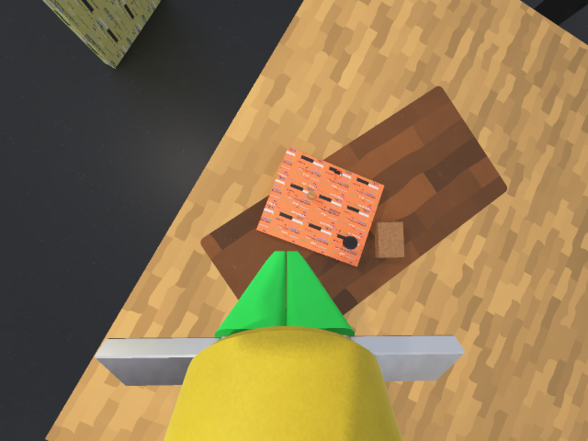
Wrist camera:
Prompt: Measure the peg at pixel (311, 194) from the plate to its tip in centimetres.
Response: 1.7

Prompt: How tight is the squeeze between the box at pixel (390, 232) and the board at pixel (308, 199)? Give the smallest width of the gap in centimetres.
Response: 1.0

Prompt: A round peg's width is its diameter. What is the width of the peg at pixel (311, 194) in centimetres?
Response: 1.6

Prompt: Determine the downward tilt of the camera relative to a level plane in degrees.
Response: 83

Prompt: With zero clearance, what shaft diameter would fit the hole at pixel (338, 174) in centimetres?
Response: 1.9

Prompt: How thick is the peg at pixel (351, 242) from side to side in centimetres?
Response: 2.6

